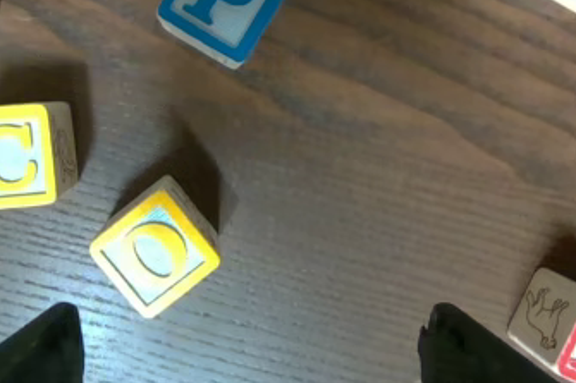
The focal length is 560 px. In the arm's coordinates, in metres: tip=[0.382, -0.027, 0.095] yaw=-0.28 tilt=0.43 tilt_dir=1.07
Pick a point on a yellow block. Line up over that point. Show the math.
Yellow block: pixel (153, 253)
Spot straight below the gripper: (218, 232)
Gap right in the image: about -0.020 m
Gap up in the image: about -0.004 m
Image right, in the arm's axes = (cos(yaw), sin(yaw)) = (cos(-0.28), sin(-0.28)) = (0.961, -0.276)
Image up, in the arm's axes = (-sin(yaw), cos(yaw)) = (0.276, 0.961)
Move = gap right * image right + gap up * image up = -0.020 * (0.961, -0.276) + (-0.004) * (0.276, 0.961) = (-0.020, 0.002) m
New position = tip + move = (0.382, -0.027) + (-0.020, 0.002) = (0.362, -0.025) m
Length of the move = sqrt((-0.020)^2 + 0.002^2) = 0.02010 m
Lined up before the move (within 0.02 m)? 0.02010 >= 0.02, so no
